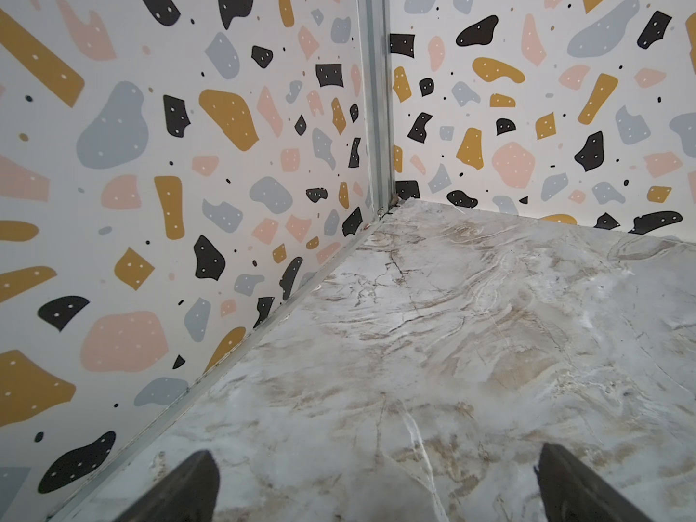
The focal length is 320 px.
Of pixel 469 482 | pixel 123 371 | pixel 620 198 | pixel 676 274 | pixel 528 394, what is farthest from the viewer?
pixel 620 198

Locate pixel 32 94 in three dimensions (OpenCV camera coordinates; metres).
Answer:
(-0.185, -0.092, 0.220)

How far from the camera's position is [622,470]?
16.9 cm

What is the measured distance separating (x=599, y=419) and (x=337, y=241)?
37.3 cm

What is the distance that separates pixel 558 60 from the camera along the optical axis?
361 millimetres

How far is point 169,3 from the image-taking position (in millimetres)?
272

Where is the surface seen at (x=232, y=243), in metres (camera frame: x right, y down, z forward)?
(-0.115, -0.015, 0.348)

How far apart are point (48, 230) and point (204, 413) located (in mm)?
152

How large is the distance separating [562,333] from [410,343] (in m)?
0.131

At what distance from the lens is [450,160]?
0.479 metres

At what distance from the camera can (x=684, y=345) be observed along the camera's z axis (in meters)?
0.229

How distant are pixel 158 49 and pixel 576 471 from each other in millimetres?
342

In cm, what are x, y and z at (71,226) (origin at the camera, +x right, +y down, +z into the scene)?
(-18.4, -2.1, 24.2)

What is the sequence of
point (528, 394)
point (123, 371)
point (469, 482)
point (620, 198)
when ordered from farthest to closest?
point (620, 198), point (123, 371), point (528, 394), point (469, 482)

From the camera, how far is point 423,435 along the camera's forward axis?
0.205 m

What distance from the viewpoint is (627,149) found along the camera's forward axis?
0.358 meters

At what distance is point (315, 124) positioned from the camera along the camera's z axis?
41.7 centimetres

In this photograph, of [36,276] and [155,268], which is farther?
[155,268]

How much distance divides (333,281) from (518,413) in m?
0.217

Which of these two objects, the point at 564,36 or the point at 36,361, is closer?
the point at 36,361

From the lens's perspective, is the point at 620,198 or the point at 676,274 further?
the point at 620,198

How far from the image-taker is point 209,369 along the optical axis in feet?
1.134

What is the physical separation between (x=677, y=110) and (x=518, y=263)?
8.87 inches
